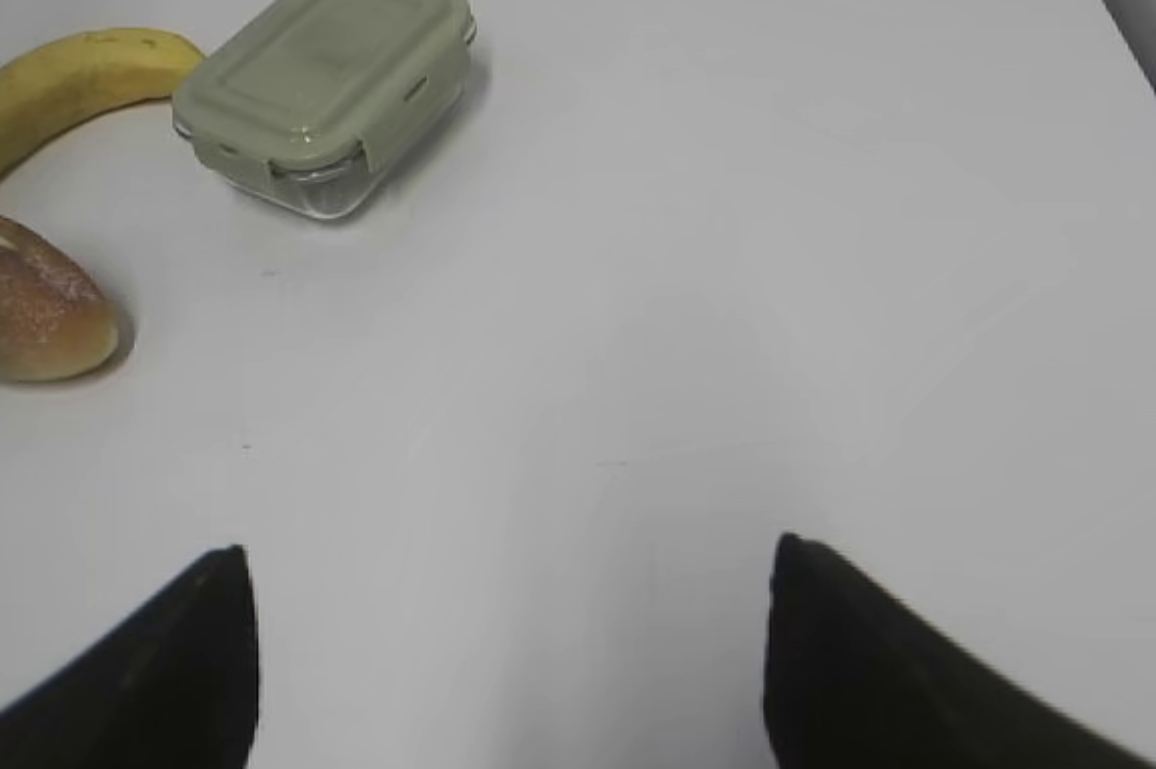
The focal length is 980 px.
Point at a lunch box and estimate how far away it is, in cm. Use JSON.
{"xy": [327, 85], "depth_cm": 45.1}
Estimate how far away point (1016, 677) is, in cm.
33.3
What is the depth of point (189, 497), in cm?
39.9
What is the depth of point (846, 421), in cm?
39.6
